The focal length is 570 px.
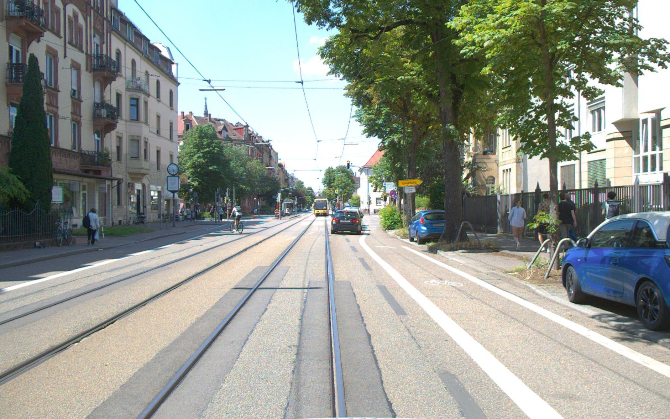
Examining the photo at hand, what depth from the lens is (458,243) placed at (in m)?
21.0

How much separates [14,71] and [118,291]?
2668 cm

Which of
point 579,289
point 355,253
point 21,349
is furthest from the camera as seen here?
point 355,253

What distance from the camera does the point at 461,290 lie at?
10.8 m

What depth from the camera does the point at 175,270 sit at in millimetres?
14490

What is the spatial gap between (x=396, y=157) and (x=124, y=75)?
24.4 metres

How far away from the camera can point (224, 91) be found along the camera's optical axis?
3736cm

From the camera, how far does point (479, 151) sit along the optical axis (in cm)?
4808

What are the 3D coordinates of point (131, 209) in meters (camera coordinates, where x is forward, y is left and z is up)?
(50.47, 17.82, 0.02)

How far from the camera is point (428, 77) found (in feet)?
72.9

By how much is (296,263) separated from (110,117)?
3297cm

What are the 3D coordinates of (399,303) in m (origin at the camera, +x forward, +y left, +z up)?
(9.01, -1.02, -1.40)

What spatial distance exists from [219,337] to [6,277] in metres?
8.97

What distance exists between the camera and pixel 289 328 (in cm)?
725

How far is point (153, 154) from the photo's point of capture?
5731 cm

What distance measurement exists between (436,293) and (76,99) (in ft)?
121

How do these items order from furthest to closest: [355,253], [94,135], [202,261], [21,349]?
[94,135] → [355,253] → [202,261] → [21,349]

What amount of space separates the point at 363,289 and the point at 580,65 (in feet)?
20.6

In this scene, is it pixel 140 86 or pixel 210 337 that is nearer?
pixel 210 337

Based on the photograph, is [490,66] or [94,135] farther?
[94,135]

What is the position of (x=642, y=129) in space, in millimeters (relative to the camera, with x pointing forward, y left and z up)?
(29559, -15876, 3930)

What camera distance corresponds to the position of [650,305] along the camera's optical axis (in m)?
7.64

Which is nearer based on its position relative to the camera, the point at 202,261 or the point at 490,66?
the point at 490,66
